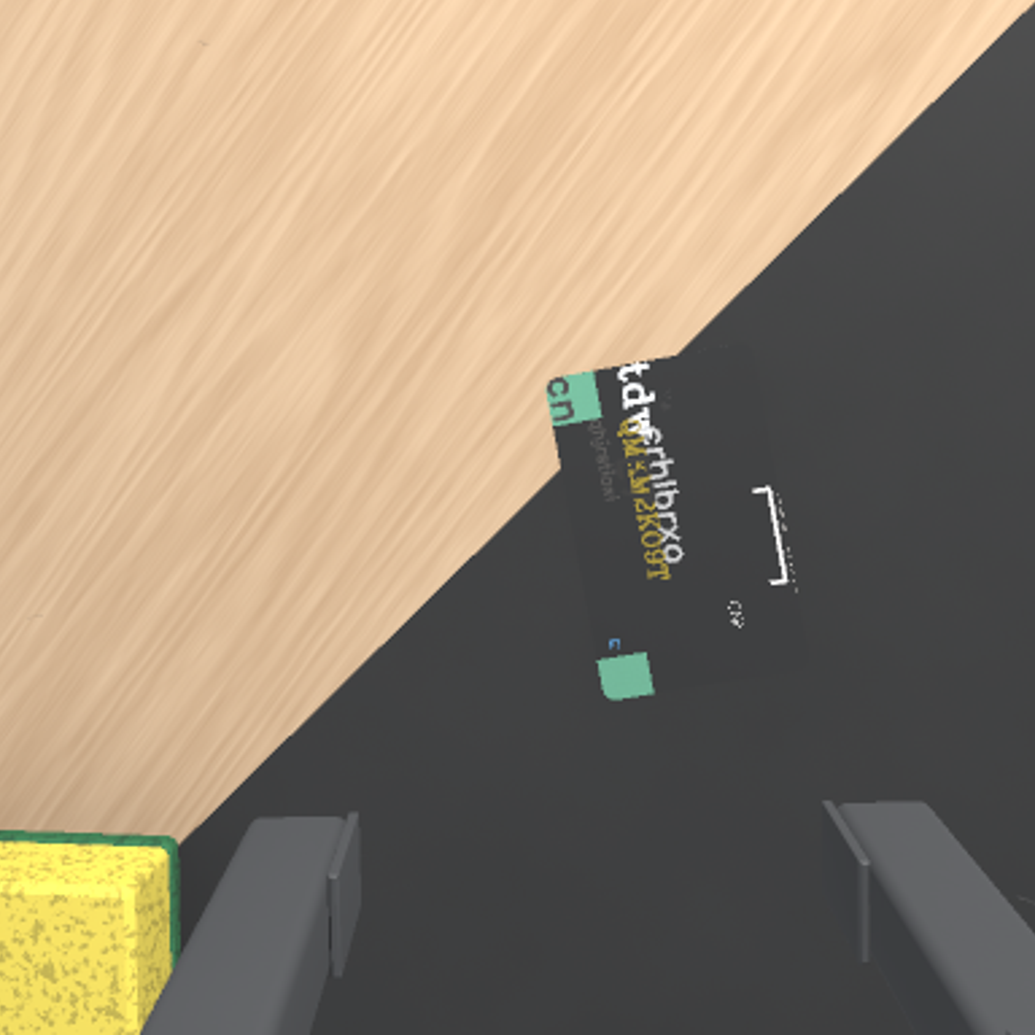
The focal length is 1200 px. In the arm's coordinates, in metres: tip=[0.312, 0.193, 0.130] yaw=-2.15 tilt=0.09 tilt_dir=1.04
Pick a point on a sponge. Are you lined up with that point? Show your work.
Sponge: pixel (44, 933)
Where the gripper would land: (612, 575)
Gap right in the image ≈ -0.142 m
Gap up in the image ≈ -0.084 m
Image right, in the arm's axes = (cos(yaw), sin(yaw)) = (cos(-2.15), sin(-2.15)) = (-0.547, -0.837)
Image up, in the arm's axes = (-sin(yaw), cos(yaw)) = (0.837, -0.547)
Move = gap right × image right + gap up × image up = -0.142 × (-0.547, -0.837) + (-0.084) × (0.837, -0.547) = (0.007, 0.165) m
New position = tip + move = (0.312, 0.193) + (0.007, 0.165) = (0.319, 0.358) m
Distance to move = √(0.007² + 0.165²) = 0.165 m
Lined up (within 0.02 m)? 0.165 ≥ 0.02, so no
